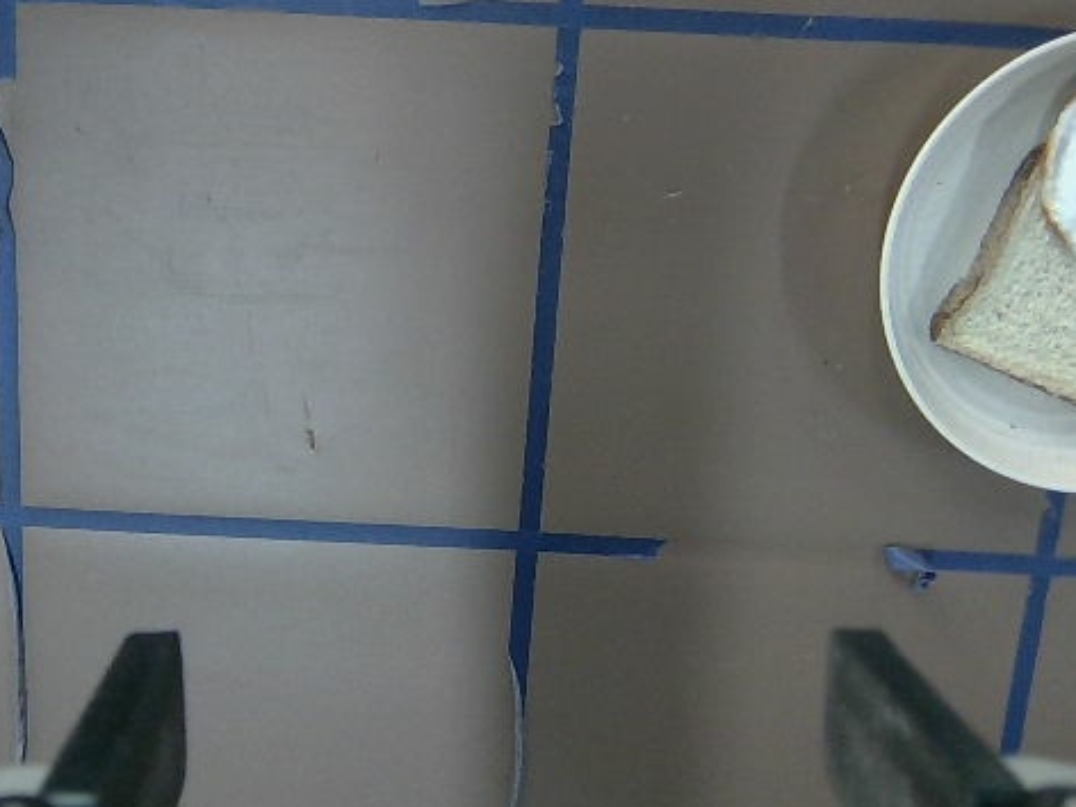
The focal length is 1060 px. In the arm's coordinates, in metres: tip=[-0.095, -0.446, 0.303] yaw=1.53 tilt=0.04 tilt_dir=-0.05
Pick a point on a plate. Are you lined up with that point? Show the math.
Plate: at (1017, 431)
Where the gripper would land: (447, 301)
Offset right in the picture ≈ 0.254 m
Offset up in the picture ≈ -0.065 m
Picture right, in the arm's axes = (cos(yaw), sin(yaw)) = (cos(1.53), sin(1.53)) = (0.041, 0.999)
Picture up, in the arm's axes = (-sin(yaw), cos(yaw)) = (-0.999, 0.041)
Move = offset right × picture right + offset up × picture up = 0.254 × (0.041, 0.999) + (-0.065) × (-0.999, 0.041) = (0.075, 0.251) m
Goal = tip + move = (-0.095, -0.446) + (0.075, 0.251) = (-0.020, -0.195) m
Distance to move = √(0.075² + 0.251²) = 0.262 m
Lined up (within 0.02 m)? 0.262 ≥ 0.02, so no
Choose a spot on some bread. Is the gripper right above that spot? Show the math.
Bread: at (1042, 318)
Where the gripper would land: (447, 301)
Offset right in the picture ≈ 0.255 m
Offset up in the picture ≈ -0.011 m
Picture right, in the arm's axes = (cos(yaw), sin(yaw)) = (cos(1.53), sin(1.53)) = (0.041, 0.999)
Picture up, in the arm's axes = (-sin(yaw), cos(yaw)) = (-0.999, 0.041)
Move = offset right × picture right + offset up × picture up = 0.255 × (0.041, 0.999) + (-0.011) × (-0.999, 0.041) = (0.021, 0.254) m
Goal = tip + move = (-0.095, -0.446) + (0.021, 0.254) = (-0.074, -0.192) m
Distance to move = √(0.021² + 0.254²) = 0.255 m
Lined up (within 0.02 m)? 0.255 ≥ 0.02, so no
